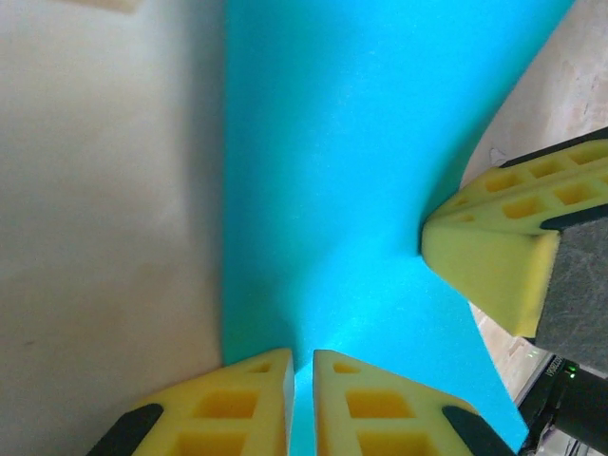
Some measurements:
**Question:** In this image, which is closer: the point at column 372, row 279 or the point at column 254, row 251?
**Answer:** point at column 254, row 251

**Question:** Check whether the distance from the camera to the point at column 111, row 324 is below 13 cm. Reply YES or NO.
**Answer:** YES

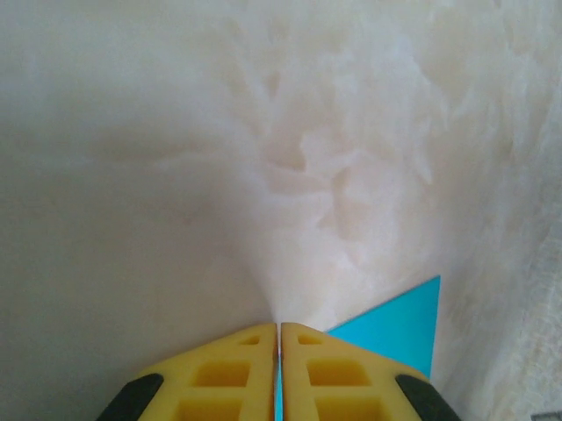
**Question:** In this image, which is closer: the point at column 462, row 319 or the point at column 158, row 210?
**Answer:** point at column 158, row 210

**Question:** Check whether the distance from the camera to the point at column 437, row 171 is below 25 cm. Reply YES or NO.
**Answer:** YES

